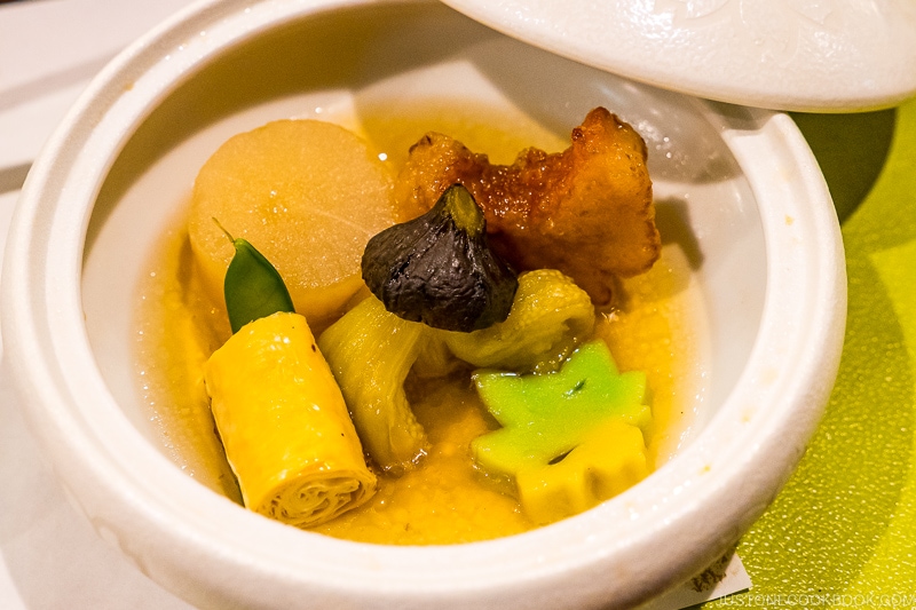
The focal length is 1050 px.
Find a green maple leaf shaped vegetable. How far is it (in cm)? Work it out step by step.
Pixel: (554, 410)
Edges: (472, 444), (644, 373)
Size in pixels = √((644 - 472)² + (444 - 373)²) = 186 px
True size ≈ 3.8 cm
Distance = focal length × true size / size in pixels = 1050 × 3.8 / 186 = 21.5 cm
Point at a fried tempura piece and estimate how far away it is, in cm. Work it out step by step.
Pixel: (551, 201)
Edges: (402, 169), (654, 222)
Size in pixels = √((654 - 402)² + (222 - 169)²) = 258 px
True size ≈ 5.5 cm
Distance = focal length × true size / size in pixels = 1050 × 5.5 / 258 = 22.4 cm
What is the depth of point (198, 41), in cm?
24.0
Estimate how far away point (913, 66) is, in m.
0.217
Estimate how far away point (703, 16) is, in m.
0.208
